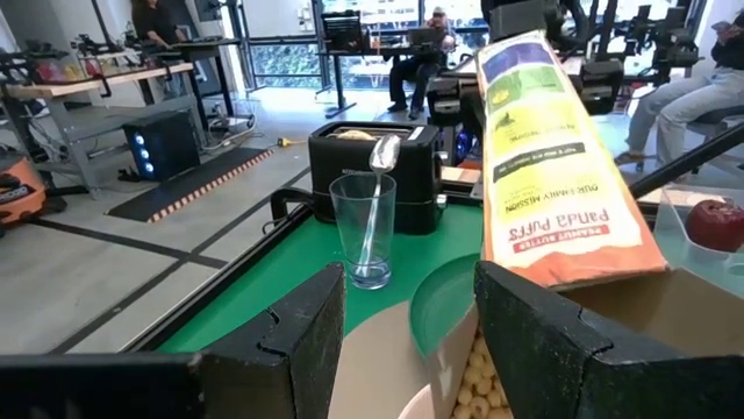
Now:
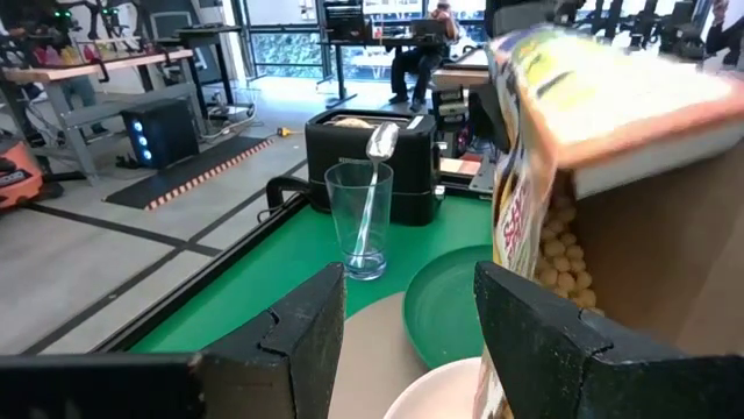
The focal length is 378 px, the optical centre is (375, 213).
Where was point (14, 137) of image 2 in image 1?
[18, 153]
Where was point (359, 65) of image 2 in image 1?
[357, 74]
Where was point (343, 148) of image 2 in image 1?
[346, 160]
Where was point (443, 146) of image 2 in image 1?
[444, 155]
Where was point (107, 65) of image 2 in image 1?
[109, 80]
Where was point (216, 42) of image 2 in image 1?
[216, 55]
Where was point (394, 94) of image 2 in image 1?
[393, 103]
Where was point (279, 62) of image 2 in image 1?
[278, 73]
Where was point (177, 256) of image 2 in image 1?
[180, 268]
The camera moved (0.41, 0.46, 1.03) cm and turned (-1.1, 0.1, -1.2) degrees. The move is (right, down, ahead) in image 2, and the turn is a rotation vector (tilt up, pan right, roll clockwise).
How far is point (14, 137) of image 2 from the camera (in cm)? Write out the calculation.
Match in image 1: (18, 153)
Lens distortion: small
With the camera's turn undone = (18, 153) rotated by (1.1, -0.1, 1.2) degrees = (17, 138)
Shift in x = 17 - 14 = 3 px, too small to triangulate
Depth ~ 264.3 cm
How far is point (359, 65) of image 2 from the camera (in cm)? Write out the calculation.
Match in image 1: (357, 74)
Lens distortion: small
With the camera's turn undone = (357, 74) rotated by (1.1, -0.1, 1.2) degrees = (359, 65)
Shift in x = 359 - 359 = 0 px, too small to triangulate
Depth ~ 463.2 cm
